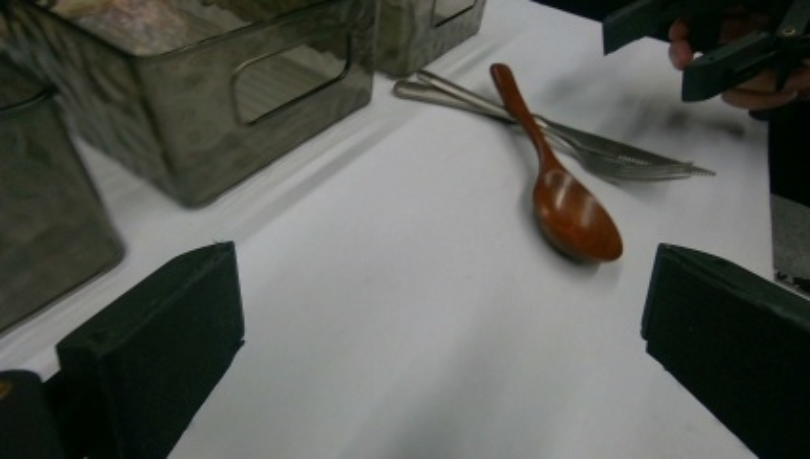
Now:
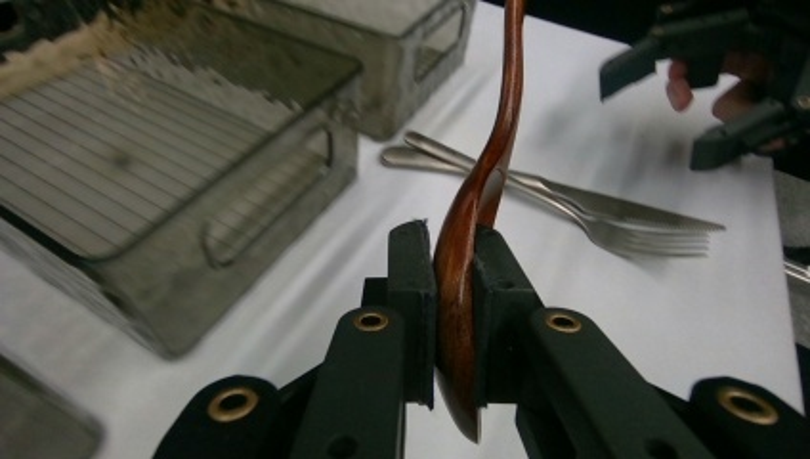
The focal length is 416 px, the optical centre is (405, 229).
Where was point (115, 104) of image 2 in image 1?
[163, 33]
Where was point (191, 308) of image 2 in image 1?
[213, 156]
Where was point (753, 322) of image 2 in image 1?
[736, 246]
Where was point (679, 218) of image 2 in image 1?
[672, 161]
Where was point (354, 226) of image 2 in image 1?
[364, 136]
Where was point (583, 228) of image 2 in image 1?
[578, 159]
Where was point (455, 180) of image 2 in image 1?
[461, 113]
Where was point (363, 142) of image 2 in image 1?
[379, 77]
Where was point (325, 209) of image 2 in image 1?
[340, 121]
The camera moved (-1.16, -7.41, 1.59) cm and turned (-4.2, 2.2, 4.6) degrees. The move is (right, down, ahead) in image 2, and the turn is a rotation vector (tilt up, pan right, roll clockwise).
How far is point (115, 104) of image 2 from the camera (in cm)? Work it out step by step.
In image 1: (163, 33)
Lens distortion: small
Without the rotation = (163, 33) rotated by (4.2, -2.2, -4.6) degrees = (114, 11)
Shift in y = 11 − 104 = -93 px
Pixels from centre = 11 − 229 = -218 px
Depth = (focal length × move down − pixels from centre × move ahead) / shift = (416 × (-7.41) − (-218) × 1.59) / (-93) = (-3082.56 − (-346.62)) / (-93) = -2735.94 / (-93) = 29.4 cm
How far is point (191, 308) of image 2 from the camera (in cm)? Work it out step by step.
In image 1: (213, 156)
Lens distortion: small
Without the rotation = (213, 156) rotated by (4.2, -2.2, -4.6) degrees = (184, 139)
Shift in y = 139 − 308 = -169 px
Pixels from centre = 139 − 229 = -90 px
Depth = (focal length × move down − pixels from centre × move ahead) / shift = (416 × (-7.41) − (-90) × 1.59) / (-169) = (-3082.56 − (-143.1)) / (-169) = -2939.46 / (-169) = 17.4 cm
